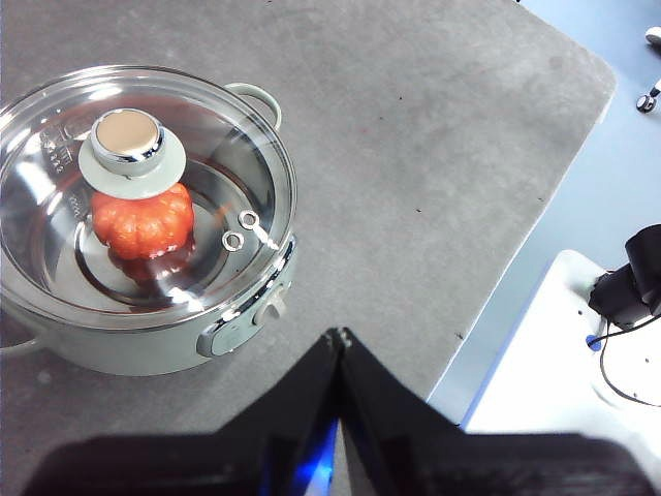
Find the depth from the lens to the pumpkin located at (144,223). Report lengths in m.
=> 0.374 meters
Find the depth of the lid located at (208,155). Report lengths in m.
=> 0.449 meters
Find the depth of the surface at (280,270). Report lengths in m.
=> 0.379 meters
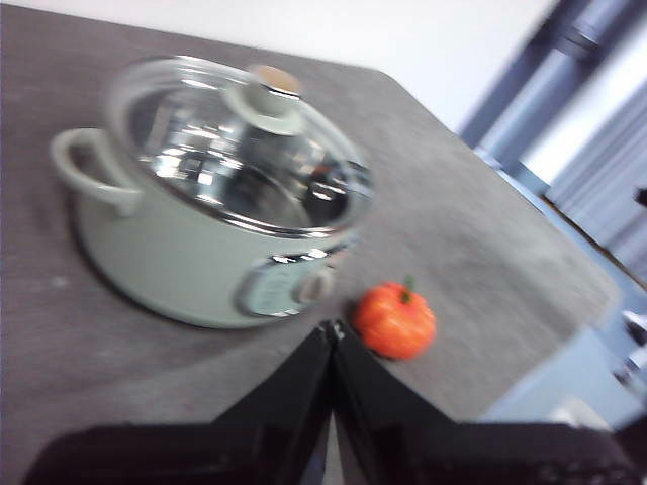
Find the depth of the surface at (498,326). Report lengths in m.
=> 0.614 meters
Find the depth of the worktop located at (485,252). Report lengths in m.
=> 0.750 meters
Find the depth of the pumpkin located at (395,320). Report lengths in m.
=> 0.458 meters
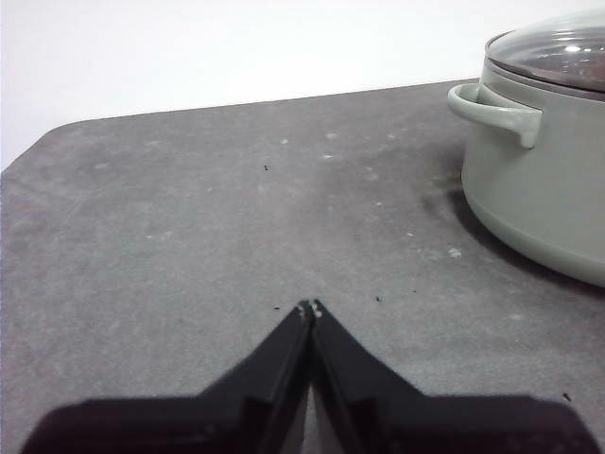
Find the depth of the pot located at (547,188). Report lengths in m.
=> 0.273 meters
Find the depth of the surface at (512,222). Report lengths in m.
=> 0.305 meters
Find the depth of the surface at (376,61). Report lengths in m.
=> 0.757 meters
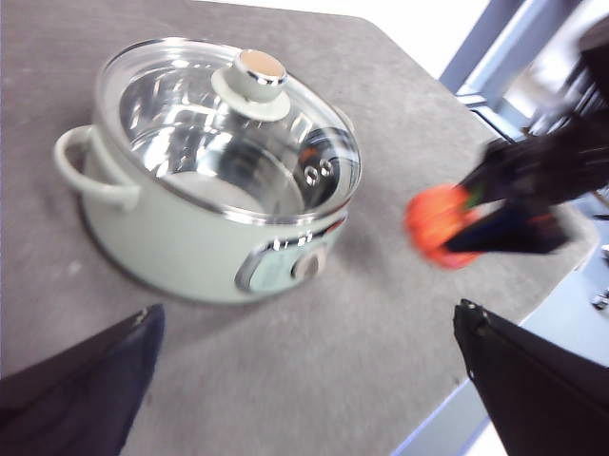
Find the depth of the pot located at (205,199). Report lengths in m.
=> 0.311 meters
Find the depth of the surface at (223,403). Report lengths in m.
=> 0.363 meters
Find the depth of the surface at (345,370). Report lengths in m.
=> 0.431 meters
